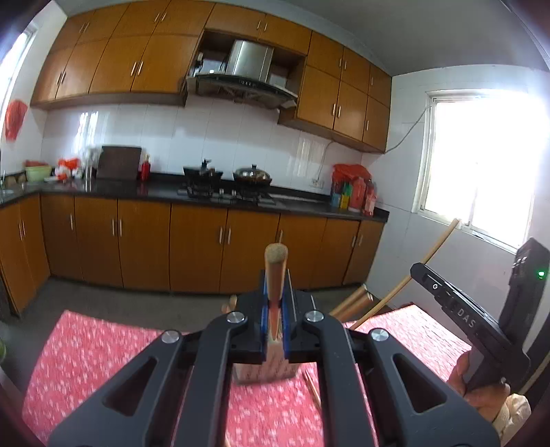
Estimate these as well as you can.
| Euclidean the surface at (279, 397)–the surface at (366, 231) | 1844 millimetres |
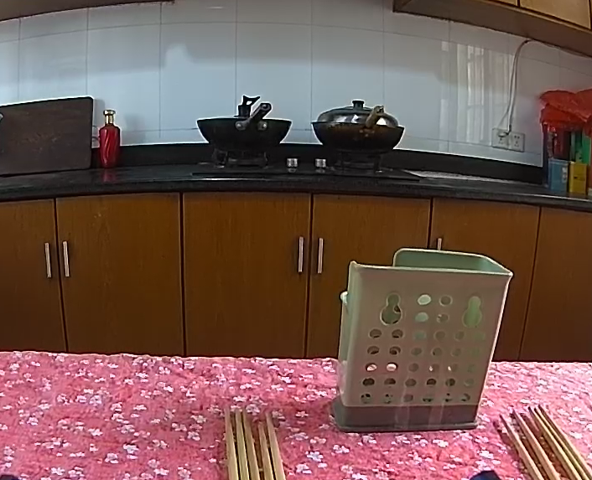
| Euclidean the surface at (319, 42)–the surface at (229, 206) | 947 millimetres |
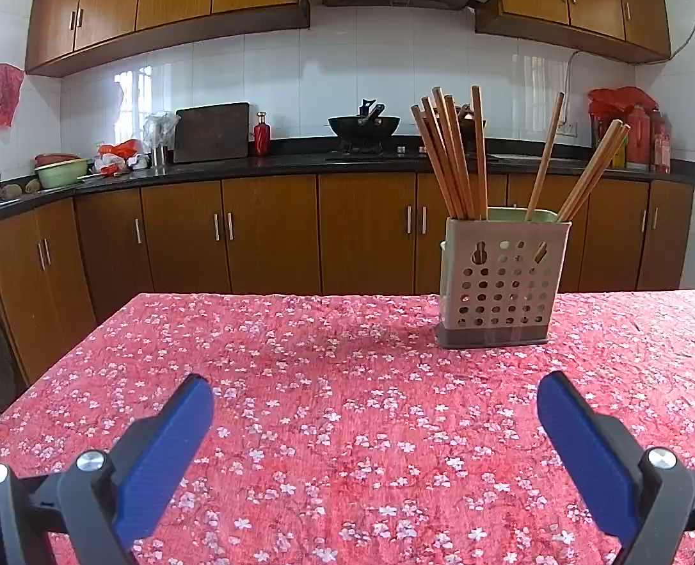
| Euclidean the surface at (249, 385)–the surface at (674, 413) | 417 millimetres |
